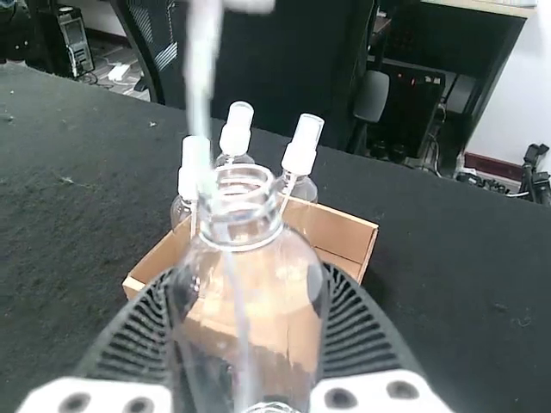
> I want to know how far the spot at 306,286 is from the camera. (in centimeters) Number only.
10.8
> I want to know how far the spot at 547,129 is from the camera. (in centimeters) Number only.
144.0
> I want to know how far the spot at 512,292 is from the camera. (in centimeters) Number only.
33.6
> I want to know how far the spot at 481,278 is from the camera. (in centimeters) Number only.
34.8
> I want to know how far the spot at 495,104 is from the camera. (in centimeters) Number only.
152.4
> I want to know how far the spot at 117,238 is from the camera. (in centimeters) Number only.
36.7
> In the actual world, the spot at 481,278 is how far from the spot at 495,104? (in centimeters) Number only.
143.3
